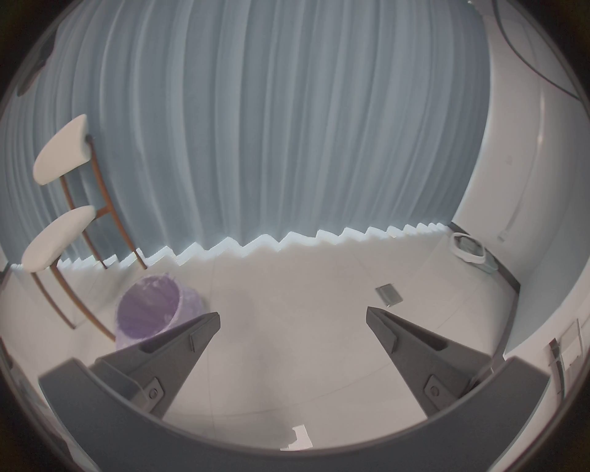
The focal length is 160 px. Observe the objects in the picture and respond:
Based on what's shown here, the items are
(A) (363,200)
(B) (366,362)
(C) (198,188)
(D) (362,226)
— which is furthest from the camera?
(D) (362,226)

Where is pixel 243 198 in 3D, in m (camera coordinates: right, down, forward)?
(-0.236, -0.179, 0.713)

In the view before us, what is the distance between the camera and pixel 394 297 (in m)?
0.68

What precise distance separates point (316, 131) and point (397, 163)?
1.808 feet

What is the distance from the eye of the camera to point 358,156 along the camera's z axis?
731mm

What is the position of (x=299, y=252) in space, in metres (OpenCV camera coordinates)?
(0.033, 0.091, 0.908)

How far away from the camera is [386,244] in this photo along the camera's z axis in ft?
3.38

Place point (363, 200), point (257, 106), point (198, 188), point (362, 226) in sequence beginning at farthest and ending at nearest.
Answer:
point (362, 226)
point (363, 200)
point (198, 188)
point (257, 106)

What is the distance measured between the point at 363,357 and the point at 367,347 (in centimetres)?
4.3

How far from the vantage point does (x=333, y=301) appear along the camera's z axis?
65.9 centimetres

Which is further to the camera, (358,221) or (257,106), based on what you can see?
(358,221)

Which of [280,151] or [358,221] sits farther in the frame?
[358,221]

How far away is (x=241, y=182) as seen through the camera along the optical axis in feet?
2.17

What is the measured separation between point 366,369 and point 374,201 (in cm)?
89.8

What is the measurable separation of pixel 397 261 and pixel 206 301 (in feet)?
3.55

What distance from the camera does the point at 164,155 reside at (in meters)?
0.52

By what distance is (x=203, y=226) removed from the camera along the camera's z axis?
72.5 cm

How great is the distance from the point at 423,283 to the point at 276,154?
1.07 meters

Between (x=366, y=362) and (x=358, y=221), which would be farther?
(x=358, y=221)

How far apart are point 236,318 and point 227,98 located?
2.795 feet

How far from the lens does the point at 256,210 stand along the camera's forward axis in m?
0.82

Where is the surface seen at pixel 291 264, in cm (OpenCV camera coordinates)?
(-1.3, 14.8, 82.3)

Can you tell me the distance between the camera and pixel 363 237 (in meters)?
1.08
